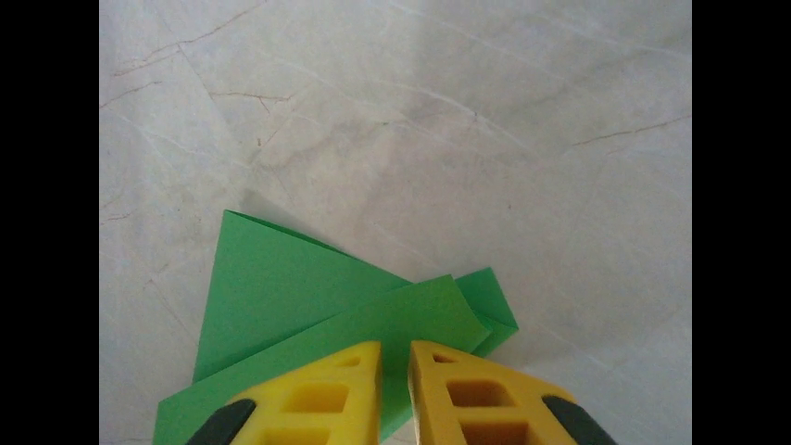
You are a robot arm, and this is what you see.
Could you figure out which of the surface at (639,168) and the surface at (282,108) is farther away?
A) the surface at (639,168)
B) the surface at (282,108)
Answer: B) the surface at (282,108)
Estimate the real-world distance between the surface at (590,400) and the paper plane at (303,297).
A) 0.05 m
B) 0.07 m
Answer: B) 0.07 m
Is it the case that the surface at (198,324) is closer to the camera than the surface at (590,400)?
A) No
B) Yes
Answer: A) No
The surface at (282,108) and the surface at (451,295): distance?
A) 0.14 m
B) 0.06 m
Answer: B) 0.06 m
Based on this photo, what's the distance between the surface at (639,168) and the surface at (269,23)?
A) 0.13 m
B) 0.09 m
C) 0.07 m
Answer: B) 0.09 m
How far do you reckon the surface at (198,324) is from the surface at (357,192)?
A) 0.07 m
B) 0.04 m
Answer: A) 0.07 m
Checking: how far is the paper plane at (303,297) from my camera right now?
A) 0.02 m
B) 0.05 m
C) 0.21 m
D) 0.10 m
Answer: D) 0.10 m
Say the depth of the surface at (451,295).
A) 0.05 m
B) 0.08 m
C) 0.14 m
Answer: B) 0.08 m
